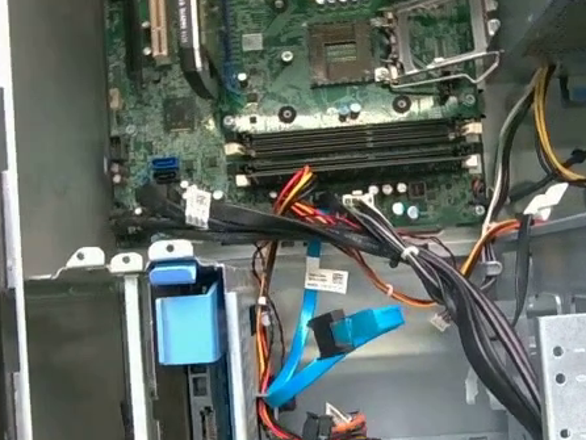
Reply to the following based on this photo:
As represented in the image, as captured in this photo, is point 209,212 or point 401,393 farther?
point 401,393

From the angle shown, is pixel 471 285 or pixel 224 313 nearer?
pixel 224 313

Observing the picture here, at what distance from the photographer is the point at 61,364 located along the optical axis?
262 millimetres

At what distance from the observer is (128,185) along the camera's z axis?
1.143 feet

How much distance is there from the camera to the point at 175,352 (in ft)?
0.647

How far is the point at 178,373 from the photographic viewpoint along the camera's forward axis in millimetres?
201

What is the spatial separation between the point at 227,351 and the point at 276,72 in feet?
0.685

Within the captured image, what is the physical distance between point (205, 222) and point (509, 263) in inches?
6.86

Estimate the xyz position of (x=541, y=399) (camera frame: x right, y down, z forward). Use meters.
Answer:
(0.092, 0.067, 0.188)

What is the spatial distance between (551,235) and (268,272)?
5.68 inches

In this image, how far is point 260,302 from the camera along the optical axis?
281 millimetres

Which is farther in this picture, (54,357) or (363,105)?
(363,105)

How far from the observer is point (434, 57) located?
34.6 cm

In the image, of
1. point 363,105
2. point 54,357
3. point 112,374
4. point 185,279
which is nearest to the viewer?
point 185,279

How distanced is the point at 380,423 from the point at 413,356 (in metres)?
0.050

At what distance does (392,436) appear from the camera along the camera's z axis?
339mm

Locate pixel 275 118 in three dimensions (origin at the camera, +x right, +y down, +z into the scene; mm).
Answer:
(-12, -66, 350)

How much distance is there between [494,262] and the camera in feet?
0.988

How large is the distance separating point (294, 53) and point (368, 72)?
0.165 ft

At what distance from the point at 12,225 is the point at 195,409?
3.89 inches

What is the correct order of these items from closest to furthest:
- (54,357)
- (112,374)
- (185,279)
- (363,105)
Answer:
(185,279), (54,357), (112,374), (363,105)

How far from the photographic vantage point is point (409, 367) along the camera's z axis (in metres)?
0.344

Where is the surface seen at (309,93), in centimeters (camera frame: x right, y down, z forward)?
(1.1, -8.2, 35.1)
